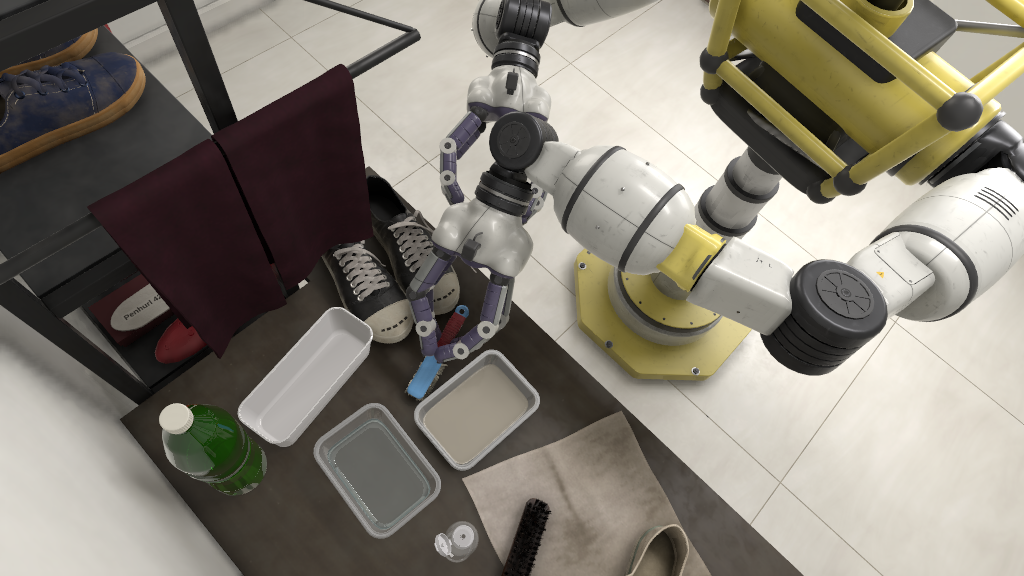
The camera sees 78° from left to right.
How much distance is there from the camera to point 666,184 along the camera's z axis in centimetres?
82.6

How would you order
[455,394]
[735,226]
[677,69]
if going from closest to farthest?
[455,394] < [735,226] < [677,69]

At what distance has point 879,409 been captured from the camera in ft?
6.531

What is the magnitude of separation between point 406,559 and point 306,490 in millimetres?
184

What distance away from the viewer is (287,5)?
7.984ft

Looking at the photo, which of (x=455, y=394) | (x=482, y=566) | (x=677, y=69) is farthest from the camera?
(x=677, y=69)

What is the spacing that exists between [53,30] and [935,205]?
1.050 metres

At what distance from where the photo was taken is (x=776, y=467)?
1860 mm

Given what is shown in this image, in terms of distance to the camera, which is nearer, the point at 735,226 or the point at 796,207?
the point at 735,226

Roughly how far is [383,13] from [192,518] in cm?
212.0

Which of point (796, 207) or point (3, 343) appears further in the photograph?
point (796, 207)

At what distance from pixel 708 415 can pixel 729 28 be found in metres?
1.158

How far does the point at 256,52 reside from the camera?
2.308m

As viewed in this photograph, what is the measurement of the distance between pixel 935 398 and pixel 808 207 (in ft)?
2.509

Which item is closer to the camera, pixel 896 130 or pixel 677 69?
pixel 896 130

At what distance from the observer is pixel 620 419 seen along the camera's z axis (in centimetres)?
107.5

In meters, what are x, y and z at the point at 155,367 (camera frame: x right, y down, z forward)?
(-0.589, 0.131, 1.044)

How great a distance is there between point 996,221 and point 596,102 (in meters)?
1.705

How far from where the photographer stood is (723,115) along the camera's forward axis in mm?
1282

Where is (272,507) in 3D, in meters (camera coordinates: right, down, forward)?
(-0.358, 0.328, 0.945)

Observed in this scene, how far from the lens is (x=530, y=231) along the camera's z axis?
2117mm

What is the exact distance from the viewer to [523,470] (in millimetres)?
1015

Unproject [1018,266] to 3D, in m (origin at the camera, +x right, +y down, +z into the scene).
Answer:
(1.870, -0.079, 2.331)
